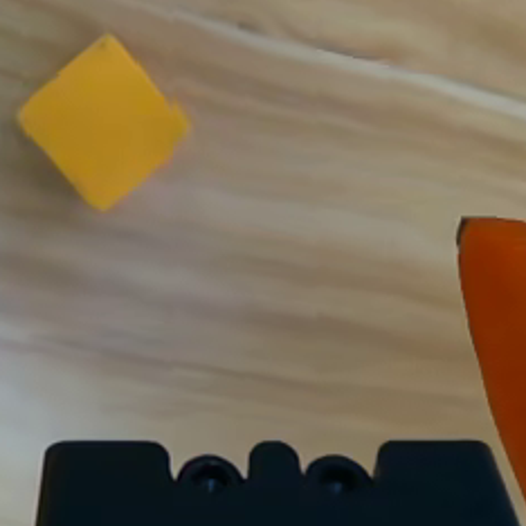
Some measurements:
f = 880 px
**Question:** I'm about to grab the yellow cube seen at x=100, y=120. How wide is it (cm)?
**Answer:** about 3.7 centimetres

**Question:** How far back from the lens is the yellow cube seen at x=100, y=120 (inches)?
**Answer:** about 10.3 inches

